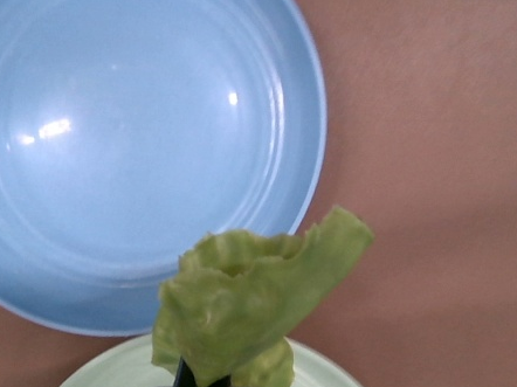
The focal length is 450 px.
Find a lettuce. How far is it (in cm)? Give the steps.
Pixel: (253, 292)
Opposite edges: (185, 253), (305, 317)
Size in the image = √((305 - 185)² + (317 - 253)²) = 136 px
True size ≈ 4.1 cm
Depth = focal length · true size / size in the image = 450 · 4.1 / 136 = 13.6 cm
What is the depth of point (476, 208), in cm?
22.6
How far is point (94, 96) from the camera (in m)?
0.218
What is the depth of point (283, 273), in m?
0.129
